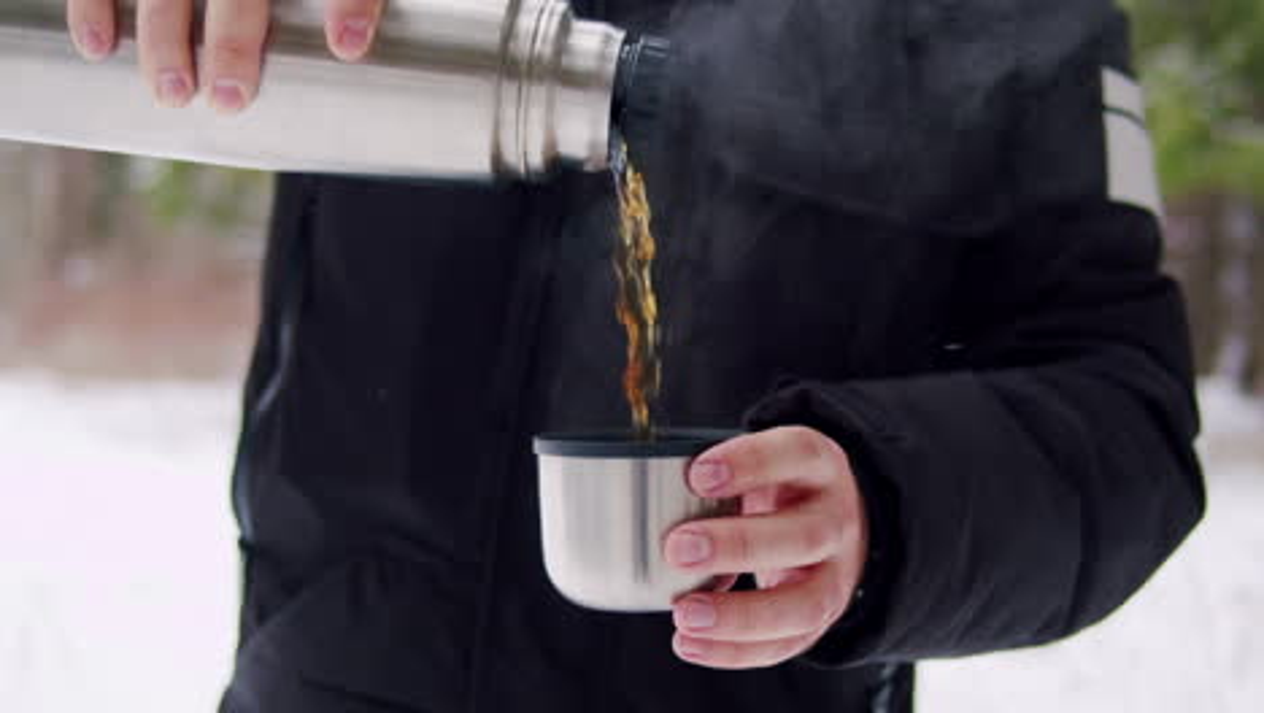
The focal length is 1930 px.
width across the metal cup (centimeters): 7.2
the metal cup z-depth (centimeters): 71.1
